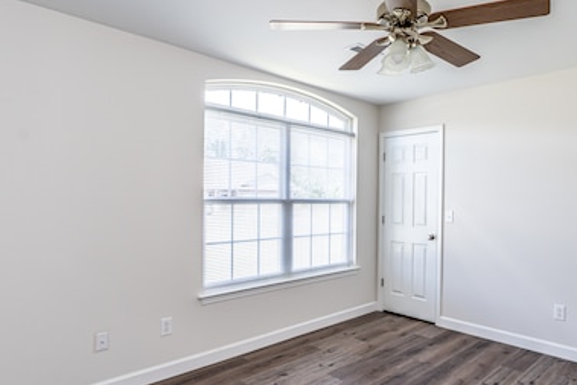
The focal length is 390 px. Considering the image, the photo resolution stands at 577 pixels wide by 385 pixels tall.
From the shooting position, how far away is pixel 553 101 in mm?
3016

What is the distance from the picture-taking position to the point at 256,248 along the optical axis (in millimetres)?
3575

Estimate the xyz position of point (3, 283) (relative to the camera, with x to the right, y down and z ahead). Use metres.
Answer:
(-1.56, 0.52, 2.52)

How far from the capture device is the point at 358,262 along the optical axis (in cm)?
431

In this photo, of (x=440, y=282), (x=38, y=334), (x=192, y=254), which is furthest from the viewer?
(x=440, y=282)

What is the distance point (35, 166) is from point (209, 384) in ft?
5.89

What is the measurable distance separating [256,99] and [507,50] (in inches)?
82.0

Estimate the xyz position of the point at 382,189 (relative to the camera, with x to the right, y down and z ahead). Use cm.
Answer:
(115, -3, 451)

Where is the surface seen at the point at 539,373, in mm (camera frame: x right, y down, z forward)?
(1947, 1404, 2708)

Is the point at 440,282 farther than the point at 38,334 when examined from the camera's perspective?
Yes

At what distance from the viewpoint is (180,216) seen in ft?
10.3

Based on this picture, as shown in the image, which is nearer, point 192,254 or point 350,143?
point 192,254

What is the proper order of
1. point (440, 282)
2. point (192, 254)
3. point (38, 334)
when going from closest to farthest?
point (38, 334)
point (192, 254)
point (440, 282)

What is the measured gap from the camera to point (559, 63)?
9.28ft

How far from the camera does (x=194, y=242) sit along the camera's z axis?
319 centimetres

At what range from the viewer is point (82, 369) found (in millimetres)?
2739

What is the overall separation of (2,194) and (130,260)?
80 centimetres

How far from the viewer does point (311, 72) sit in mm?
3399

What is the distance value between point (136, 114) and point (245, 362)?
205cm

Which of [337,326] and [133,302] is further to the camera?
[337,326]

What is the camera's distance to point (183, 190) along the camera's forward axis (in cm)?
314

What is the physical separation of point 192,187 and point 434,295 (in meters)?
2.63

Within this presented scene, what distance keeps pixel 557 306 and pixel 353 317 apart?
204 cm
